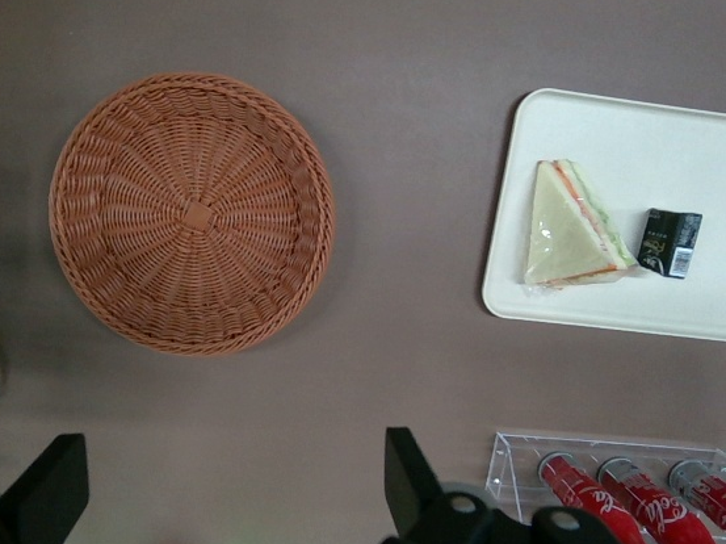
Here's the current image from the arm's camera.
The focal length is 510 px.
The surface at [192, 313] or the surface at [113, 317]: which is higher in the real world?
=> surface at [113, 317]
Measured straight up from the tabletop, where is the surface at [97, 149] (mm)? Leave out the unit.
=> 29
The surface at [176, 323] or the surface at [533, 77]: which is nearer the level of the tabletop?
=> surface at [533, 77]
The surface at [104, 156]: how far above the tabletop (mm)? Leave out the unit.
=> 24
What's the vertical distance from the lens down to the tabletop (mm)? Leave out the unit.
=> 583
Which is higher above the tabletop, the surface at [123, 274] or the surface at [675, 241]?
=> surface at [675, 241]
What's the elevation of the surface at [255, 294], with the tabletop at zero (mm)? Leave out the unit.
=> 20
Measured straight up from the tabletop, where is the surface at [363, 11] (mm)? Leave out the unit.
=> 0
